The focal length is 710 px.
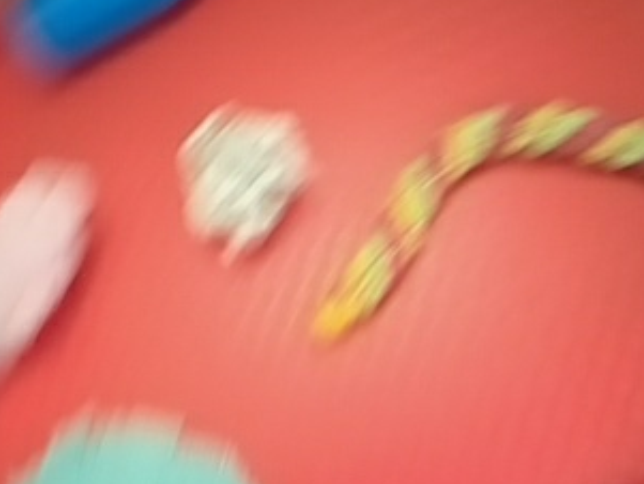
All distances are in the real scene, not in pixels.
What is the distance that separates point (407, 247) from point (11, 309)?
0.547 ft

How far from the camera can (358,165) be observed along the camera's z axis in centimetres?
30.4

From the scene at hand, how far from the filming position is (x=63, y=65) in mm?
328

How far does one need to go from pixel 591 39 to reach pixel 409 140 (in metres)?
0.09

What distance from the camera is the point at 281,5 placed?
32.8cm

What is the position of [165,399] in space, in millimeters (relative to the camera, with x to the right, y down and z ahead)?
(-64, 64, 283)

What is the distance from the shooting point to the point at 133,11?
0.32 metres

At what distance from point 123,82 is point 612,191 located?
217mm

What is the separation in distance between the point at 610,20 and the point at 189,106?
0.19 metres

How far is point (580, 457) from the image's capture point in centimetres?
26.4

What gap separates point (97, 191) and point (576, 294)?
207 mm

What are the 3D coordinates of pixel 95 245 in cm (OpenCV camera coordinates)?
(-9.8, 0.1, 30.4)

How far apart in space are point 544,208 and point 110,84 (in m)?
0.20

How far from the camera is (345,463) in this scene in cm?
27.1

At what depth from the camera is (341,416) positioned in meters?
0.28

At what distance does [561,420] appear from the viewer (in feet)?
0.88

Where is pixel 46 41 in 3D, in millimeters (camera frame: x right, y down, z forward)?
(-123, -90, 317)

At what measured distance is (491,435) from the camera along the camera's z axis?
0.27 meters
